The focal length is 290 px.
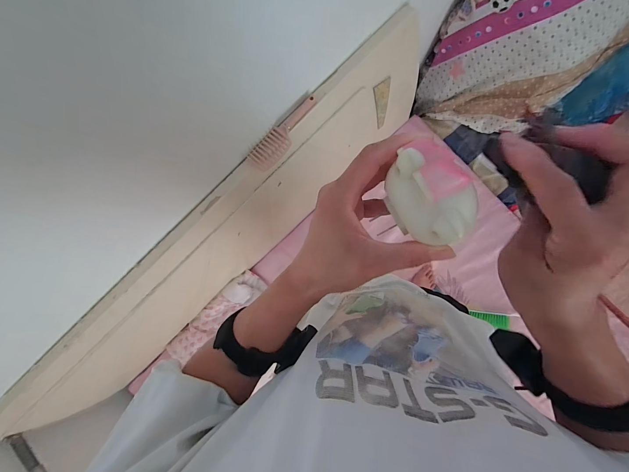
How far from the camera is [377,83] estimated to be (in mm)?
874

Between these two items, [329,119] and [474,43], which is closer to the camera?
[329,119]

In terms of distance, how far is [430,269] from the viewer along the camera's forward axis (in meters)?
1.263

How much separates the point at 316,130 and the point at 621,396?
808 millimetres

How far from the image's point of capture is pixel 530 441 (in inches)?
7.29

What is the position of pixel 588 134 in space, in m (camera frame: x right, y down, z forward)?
(0.161, -0.060, 0.169)

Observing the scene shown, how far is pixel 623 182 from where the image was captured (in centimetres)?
16.3

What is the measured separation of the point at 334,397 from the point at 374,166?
164mm

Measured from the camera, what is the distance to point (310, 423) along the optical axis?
181 millimetres

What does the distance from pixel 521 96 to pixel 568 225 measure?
1.163 m

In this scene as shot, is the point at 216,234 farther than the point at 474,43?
No

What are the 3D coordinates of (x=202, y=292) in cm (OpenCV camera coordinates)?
(-39.4, 19.9, 101.1)

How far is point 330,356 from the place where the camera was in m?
0.246

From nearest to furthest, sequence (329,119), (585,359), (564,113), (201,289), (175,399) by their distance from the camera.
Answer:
(585,359) < (175,399) < (329,119) < (201,289) < (564,113)

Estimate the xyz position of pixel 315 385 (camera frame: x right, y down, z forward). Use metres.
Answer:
(0.001, 0.111, 0.213)

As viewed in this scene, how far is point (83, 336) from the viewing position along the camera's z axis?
0.841m

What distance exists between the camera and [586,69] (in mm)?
956

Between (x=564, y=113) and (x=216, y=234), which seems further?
(x=564, y=113)

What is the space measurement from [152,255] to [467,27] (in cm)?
128.6

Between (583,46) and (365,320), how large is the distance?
1.165 meters

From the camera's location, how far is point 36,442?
0.946 m

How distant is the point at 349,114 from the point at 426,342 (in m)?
0.769

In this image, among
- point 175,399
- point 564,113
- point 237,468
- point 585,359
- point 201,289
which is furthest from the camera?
point 564,113
